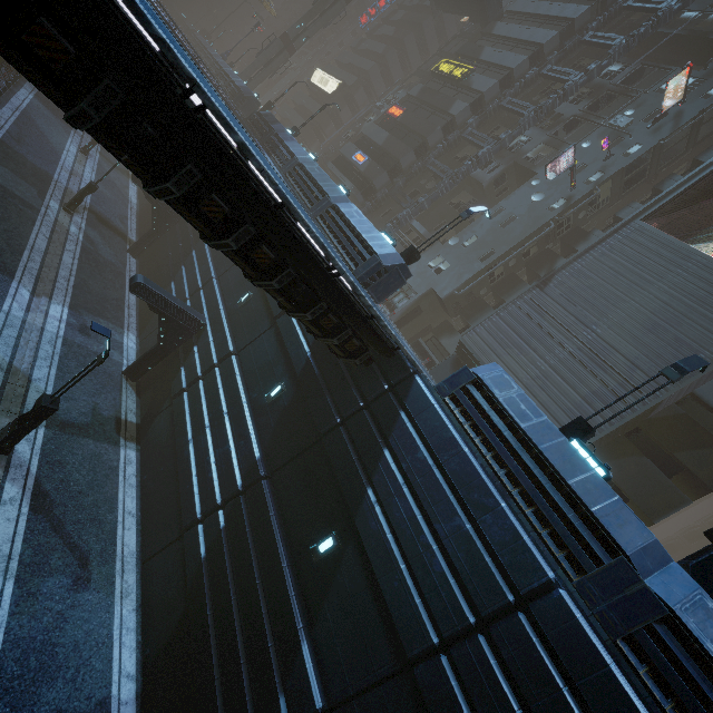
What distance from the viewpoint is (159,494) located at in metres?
13.9

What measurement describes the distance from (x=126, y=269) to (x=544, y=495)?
26.6m

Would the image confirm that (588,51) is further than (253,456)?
Yes

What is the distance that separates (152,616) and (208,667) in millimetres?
3192

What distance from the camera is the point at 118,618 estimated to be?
11.2m

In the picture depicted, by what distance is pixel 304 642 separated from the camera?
29.1 ft

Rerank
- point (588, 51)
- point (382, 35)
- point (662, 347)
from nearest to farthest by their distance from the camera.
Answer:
point (662, 347) < point (588, 51) < point (382, 35)

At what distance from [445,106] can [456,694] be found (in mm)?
40031

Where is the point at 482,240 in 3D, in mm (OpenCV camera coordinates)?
(9865, -9083, 27812)

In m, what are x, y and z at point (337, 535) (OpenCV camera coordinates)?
(-0.54, 4.94, 9.84)

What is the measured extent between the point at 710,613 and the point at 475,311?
22135mm

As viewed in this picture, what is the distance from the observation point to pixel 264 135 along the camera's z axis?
25859 millimetres

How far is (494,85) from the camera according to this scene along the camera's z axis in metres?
31.2

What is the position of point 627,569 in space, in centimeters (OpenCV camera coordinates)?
(535, 421, 704)

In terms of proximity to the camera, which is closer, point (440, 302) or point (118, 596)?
point (118, 596)

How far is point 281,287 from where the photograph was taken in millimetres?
8516

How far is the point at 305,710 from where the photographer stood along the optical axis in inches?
321

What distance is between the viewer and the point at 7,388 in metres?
12.6

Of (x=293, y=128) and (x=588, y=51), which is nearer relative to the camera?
(x=293, y=128)

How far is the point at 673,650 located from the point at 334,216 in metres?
17.5

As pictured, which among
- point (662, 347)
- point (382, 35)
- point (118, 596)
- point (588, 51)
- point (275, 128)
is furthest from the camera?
point (382, 35)

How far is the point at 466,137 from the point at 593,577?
3413cm

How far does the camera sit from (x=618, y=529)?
7.54 m
